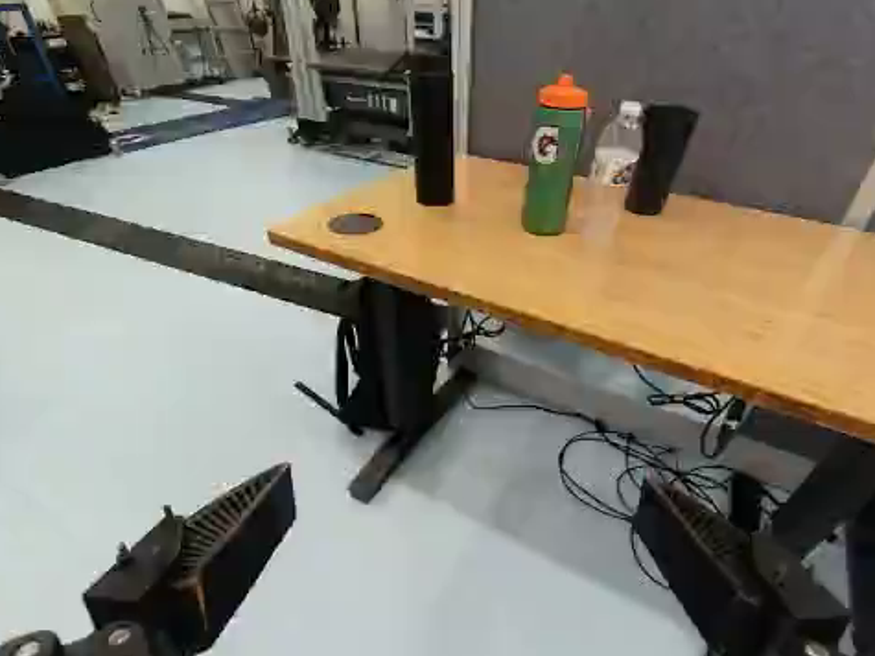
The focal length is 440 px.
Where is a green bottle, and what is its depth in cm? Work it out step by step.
Location: (551, 172)
Endpoints: (530, 151), (577, 159)
Span in pixels = √((577 - 530)² + (159 - 151)²) = 48 px
Actual span ≈ 7.1 cm
Depth = focal length × actual span / span in pixels = 440 × 7.1 / 48 = 65.1 cm
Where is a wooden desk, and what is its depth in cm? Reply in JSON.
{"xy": [743, 303], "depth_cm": 58.0}
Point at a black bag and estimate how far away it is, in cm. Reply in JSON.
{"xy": [393, 356], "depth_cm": 103.2}
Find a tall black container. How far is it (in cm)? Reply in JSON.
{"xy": [435, 140], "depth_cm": 72.8}
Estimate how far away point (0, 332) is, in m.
1.581
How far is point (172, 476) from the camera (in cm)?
111.8
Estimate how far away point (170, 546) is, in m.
0.123
